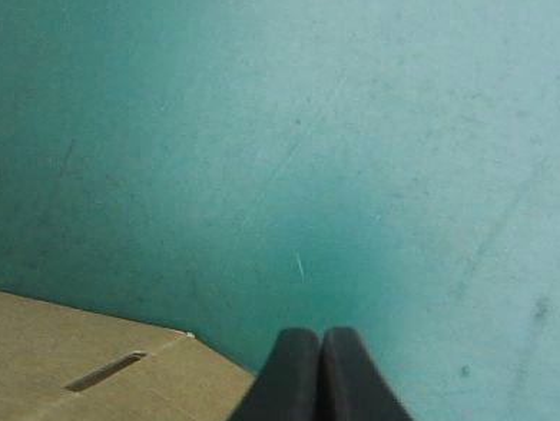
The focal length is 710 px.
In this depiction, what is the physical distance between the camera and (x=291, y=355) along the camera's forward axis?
10.6cm

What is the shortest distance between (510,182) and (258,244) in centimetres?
9.9

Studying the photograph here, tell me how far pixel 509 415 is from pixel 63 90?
0.21m

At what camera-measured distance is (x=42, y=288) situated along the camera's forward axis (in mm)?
280

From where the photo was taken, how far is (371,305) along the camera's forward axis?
0.27 metres

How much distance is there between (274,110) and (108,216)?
7.6cm

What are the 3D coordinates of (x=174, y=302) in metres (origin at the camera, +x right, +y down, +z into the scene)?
(-0.041, 0.036, 0.277)

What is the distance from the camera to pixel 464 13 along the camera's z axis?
26.5 cm

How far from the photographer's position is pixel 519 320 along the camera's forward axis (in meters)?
0.27

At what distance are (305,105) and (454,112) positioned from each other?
0.187ft

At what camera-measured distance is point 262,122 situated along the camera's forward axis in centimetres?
27.3

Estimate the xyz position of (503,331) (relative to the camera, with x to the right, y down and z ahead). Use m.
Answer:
(0.085, 0.046, 0.268)

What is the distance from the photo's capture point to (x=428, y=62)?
10.51 inches

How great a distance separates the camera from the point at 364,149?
27.0cm

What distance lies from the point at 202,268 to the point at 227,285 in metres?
0.01

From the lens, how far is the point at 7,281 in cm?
28.1

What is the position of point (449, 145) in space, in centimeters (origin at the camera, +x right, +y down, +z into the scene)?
(6.5, -2.5, 26.8)

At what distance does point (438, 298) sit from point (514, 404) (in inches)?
1.93
